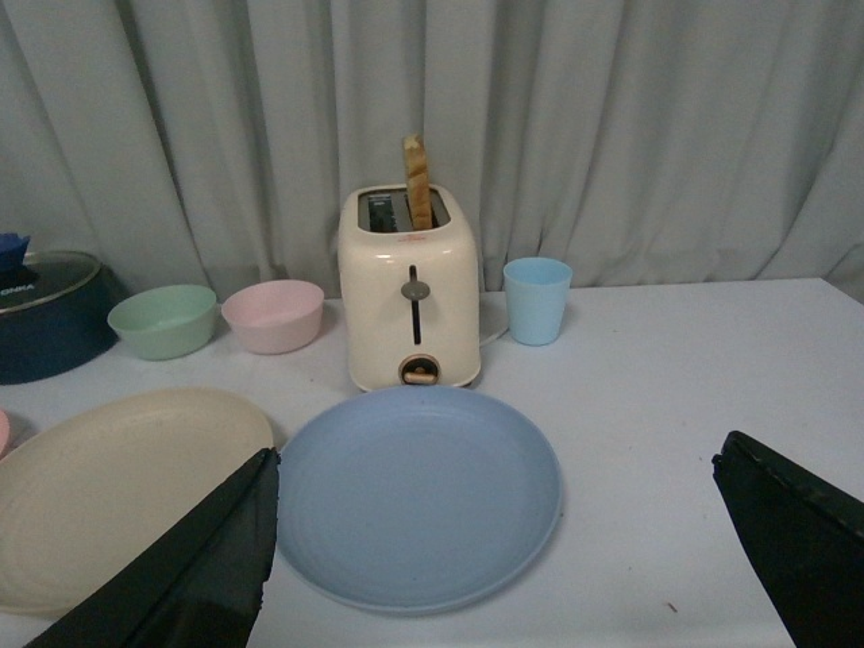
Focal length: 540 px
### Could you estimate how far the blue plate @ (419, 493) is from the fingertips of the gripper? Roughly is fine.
35 centimetres

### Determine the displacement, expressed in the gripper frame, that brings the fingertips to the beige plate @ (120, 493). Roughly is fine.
left: 26 centimetres, down: 27 centimetres, forward: 23 centimetres

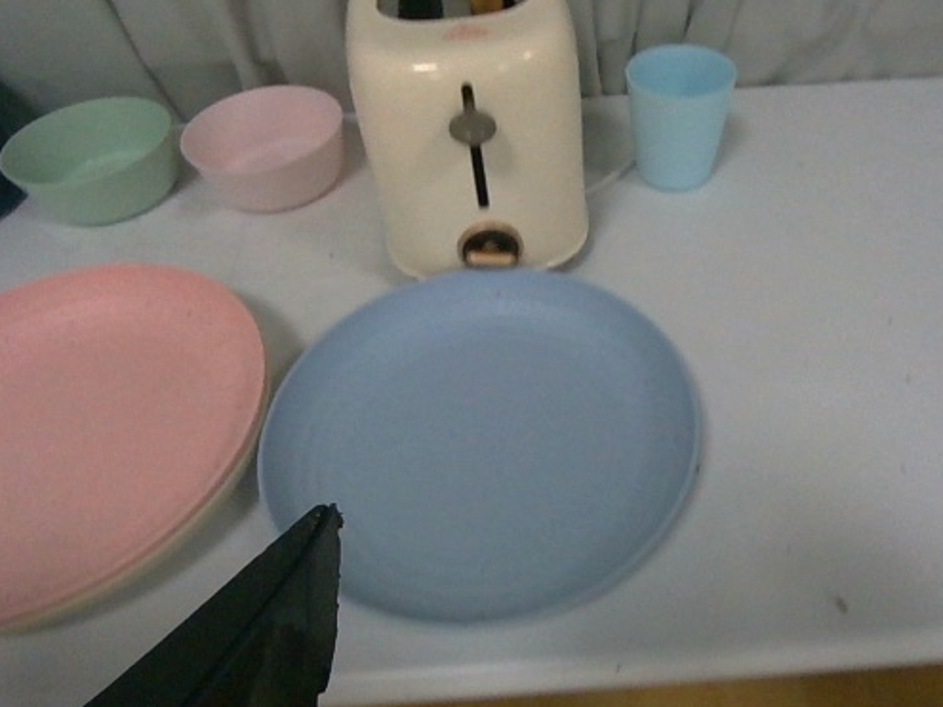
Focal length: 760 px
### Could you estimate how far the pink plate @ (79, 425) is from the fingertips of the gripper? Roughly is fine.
43 centimetres

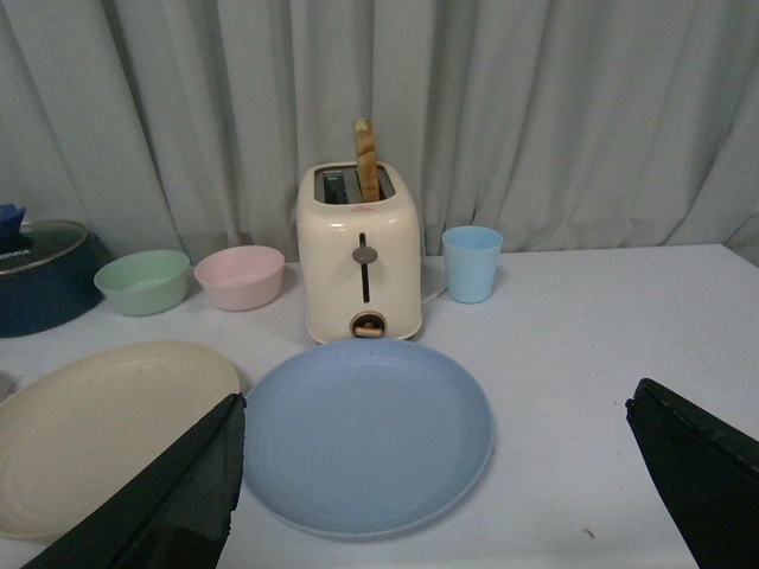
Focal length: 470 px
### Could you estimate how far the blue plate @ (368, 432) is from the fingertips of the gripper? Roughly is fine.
35 centimetres

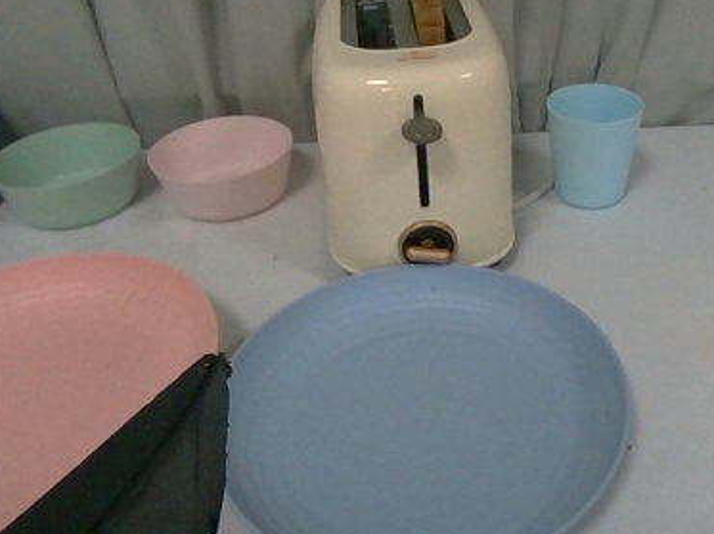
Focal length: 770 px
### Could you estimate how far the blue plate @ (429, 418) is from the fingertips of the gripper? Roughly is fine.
35 centimetres

